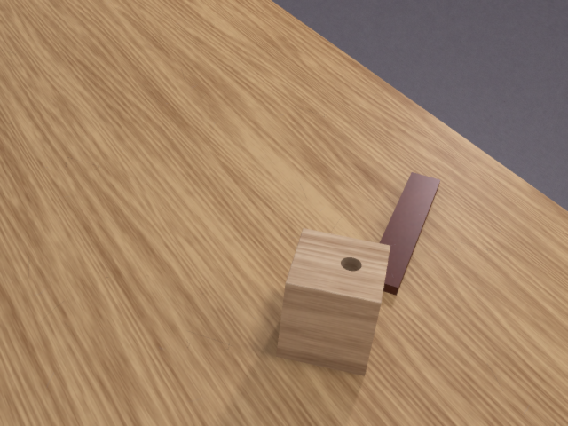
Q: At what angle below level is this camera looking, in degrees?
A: Roughly 36 deg
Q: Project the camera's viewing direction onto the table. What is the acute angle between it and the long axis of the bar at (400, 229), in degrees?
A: Roughly 16 deg
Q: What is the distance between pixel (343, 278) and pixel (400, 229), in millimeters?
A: Roughly 180 mm
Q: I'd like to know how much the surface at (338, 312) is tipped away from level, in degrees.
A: Roughly 90 deg
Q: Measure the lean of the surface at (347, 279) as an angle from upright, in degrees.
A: Roughly 90 deg
